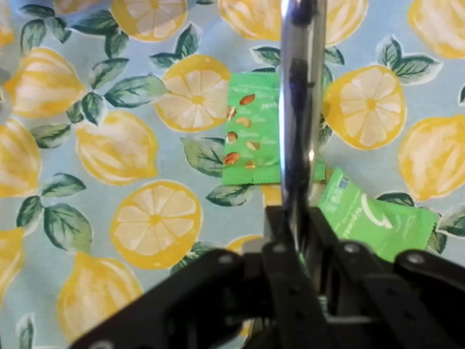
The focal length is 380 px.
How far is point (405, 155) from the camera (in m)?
0.33
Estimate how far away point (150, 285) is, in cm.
31.9
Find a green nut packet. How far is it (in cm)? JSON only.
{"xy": [393, 227], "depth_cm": 29.9}
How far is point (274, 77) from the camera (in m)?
0.35
